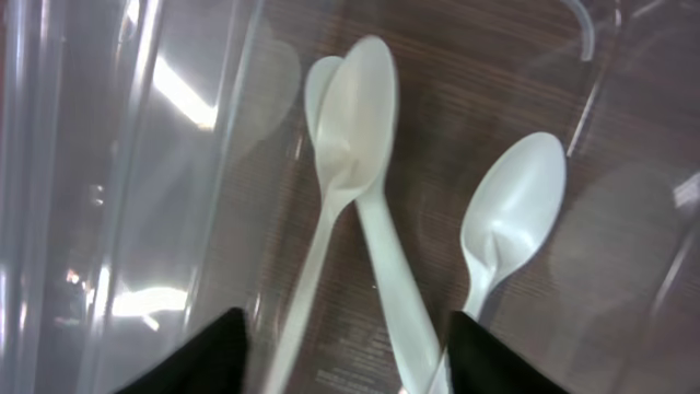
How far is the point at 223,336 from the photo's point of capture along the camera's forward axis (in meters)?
0.076

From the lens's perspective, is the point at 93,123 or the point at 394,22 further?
the point at 93,123

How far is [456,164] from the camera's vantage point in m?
0.158

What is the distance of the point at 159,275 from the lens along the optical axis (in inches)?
7.17

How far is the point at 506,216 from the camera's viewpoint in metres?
0.141

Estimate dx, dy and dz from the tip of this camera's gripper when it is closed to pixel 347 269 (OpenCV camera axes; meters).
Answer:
(0.000, 0.001, 0.075)

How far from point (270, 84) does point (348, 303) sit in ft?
0.359

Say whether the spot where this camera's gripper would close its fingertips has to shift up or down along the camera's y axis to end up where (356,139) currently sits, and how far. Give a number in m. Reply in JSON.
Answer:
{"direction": "up", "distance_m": 0.056}

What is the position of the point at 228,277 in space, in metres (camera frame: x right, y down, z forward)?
(-0.060, 0.041, 0.178)

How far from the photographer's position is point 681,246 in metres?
0.152

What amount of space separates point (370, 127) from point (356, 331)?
0.101 metres

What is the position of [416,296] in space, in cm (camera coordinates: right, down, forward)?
(3.1, 4.5, 16.0)

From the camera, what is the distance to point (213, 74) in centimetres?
16.4

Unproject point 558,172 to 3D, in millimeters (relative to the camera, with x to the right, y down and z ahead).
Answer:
(80, -9, 134)

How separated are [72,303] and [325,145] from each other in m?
0.168

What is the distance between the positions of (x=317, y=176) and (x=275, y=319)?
0.076 metres

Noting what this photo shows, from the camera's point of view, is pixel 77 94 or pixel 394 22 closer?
pixel 394 22

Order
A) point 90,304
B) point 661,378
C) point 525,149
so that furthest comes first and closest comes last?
point 90,304, point 661,378, point 525,149

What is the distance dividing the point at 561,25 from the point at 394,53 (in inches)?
2.72

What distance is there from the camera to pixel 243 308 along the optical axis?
17.9 cm

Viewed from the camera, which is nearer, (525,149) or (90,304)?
(525,149)

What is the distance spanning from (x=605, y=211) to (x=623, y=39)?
7.1 cm

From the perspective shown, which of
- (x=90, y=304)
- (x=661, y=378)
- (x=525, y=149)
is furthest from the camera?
(x=90, y=304)

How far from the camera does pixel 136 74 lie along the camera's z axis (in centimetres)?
16.8

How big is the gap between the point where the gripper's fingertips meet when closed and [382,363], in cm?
9.5

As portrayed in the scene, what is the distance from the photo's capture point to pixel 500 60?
150 mm

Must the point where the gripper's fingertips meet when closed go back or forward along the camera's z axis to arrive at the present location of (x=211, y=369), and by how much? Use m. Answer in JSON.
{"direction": "back", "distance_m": 0.025}
